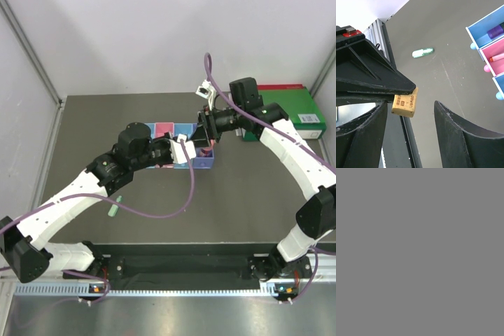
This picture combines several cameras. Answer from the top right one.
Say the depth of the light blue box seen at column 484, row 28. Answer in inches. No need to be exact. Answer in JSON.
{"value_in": 15}
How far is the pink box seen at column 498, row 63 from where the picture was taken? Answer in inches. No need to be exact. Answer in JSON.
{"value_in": 14}
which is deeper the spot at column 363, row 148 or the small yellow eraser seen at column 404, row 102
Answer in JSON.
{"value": "small yellow eraser seen at column 404, row 102"}
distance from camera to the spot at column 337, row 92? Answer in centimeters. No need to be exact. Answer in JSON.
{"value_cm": 13}
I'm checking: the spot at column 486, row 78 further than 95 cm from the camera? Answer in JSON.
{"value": false}
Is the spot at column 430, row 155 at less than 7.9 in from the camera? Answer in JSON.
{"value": false}
